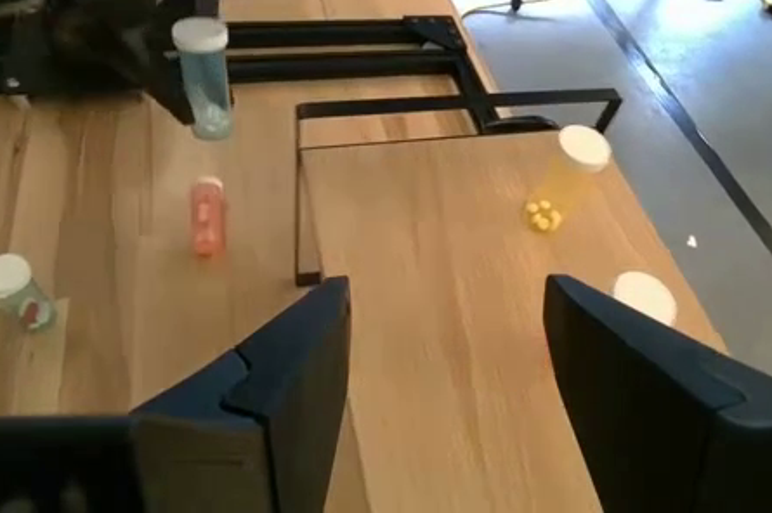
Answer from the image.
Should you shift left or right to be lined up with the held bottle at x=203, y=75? Confirmed: left.
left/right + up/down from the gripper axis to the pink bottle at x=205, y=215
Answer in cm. Move 16.7 cm left and 11.0 cm down.
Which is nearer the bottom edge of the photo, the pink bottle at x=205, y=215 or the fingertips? The fingertips are nearer the bottom of the photo than the pink bottle at x=205, y=215.
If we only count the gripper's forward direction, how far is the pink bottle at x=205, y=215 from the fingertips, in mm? Approx. 311 mm.
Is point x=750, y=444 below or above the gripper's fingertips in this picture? Point x=750, y=444 appears below the gripper's fingertips in the picture.
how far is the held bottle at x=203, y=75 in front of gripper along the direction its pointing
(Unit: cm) I'd say 18.9 cm.
